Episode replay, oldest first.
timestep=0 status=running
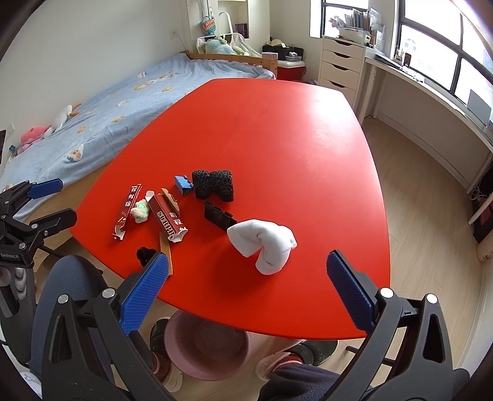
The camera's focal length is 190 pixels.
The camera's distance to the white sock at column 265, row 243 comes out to 173 millimeters.
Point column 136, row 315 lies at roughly 66 millimeters from the camera.
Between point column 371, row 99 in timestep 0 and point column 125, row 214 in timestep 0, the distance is 1832 millimeters.
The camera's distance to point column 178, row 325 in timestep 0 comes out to 392 millimeters.
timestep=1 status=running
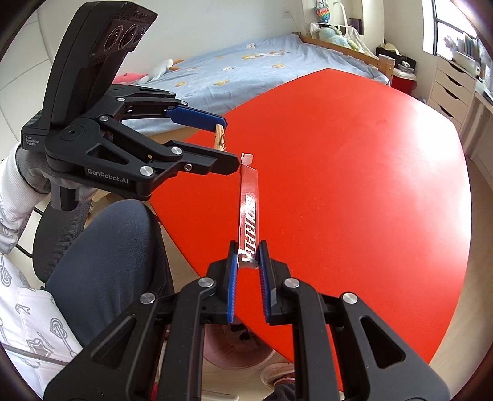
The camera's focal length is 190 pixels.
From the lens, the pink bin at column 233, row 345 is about 462 millimeters away.
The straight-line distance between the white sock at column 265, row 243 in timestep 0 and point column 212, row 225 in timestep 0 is 84 millimeters.
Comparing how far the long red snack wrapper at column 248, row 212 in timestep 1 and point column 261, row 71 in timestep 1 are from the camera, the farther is point column 261, row 71 in timestep 1.
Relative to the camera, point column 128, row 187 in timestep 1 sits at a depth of 85 millimeters.
